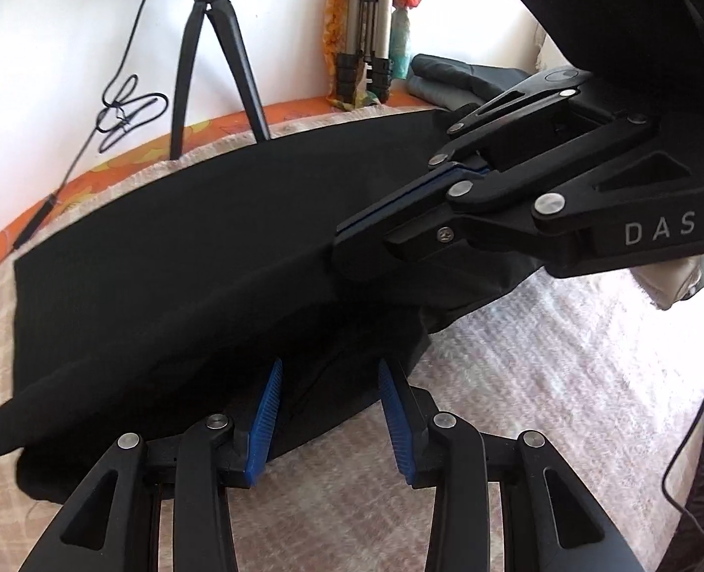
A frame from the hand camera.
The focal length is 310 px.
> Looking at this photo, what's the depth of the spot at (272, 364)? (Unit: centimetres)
The camera is 10.6 centimetres from the spot at (272, 364).
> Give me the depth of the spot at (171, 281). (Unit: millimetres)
About 149 millimetres from the camera.
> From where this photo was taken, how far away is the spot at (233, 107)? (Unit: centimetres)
Depth: 31.5 centimetres.
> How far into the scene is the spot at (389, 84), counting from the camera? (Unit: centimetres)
About 31.3 centimetres.
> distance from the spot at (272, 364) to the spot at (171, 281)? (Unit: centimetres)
About 9.0 centimetres apart.
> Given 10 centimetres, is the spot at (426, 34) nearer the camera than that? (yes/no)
No
